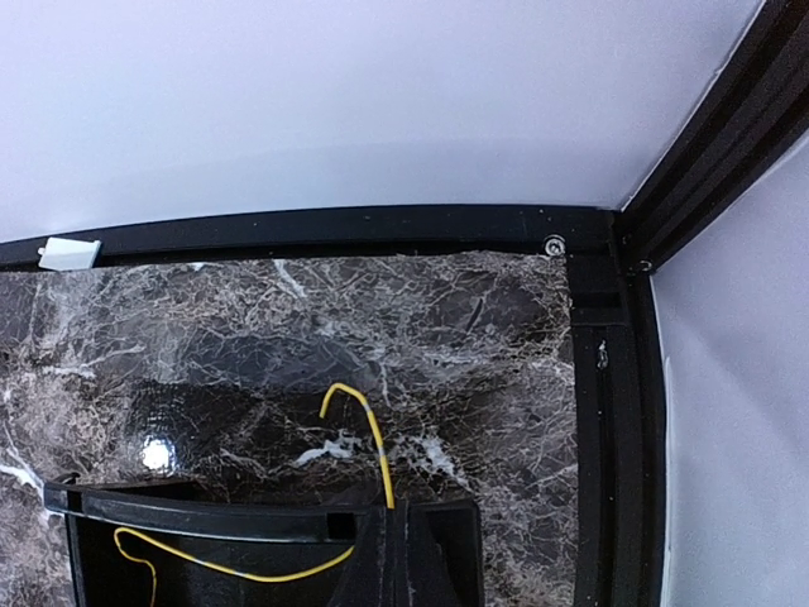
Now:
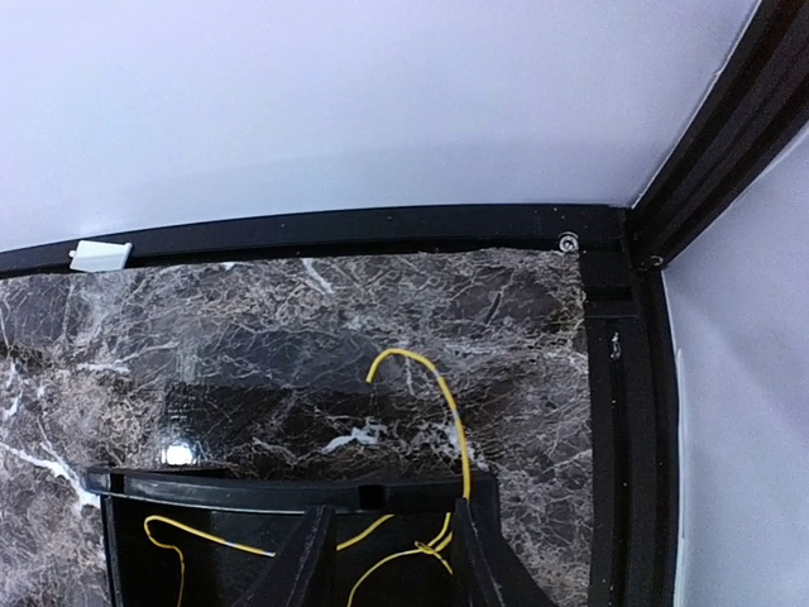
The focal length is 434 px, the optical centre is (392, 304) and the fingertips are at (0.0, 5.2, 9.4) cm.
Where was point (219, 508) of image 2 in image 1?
[178, 533]
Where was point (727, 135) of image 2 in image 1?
[725, 138]
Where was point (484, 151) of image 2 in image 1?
[469, 149]
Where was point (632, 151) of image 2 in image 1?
[624, 152]
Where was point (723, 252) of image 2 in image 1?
[713, 259]
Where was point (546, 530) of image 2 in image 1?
[529, 548]
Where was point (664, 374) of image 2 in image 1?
[651, 384]
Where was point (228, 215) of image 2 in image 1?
[199, 213]
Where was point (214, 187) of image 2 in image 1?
[184, 183]
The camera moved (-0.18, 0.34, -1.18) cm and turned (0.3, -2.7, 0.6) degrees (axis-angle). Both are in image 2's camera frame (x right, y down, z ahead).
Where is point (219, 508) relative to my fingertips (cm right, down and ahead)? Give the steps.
In image 1: (178, 533)
Lens distortion: too large to triangulate
Estimated depth ~ 11.4 cm
Right of the camera ~ -5.2 cm
Down from the camera ~ 6.2 cm
Offset = (right, down, depth) - fingertips = (-5.2, 6.2, 11.4) - (0.0, 5.2, 9.4) = (-5.2, 1.0, 2.0) cm
Between the fingers? no
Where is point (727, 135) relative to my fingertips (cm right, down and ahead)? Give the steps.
In image 1: (725, 138)
Lens distortion: too large to triangulate
Estimated depth ~ 13.1 cm
Right of the camera ~ 13.7 cm
Down from the camera ~ -6.9 cm
Offset = (right, down, depth) - fingertips = (13.7, -6.9, 13.1) - (0.0, 5.2, 9.4) = (13.7, -12.1, 3.7) cm
Between the fingers? no
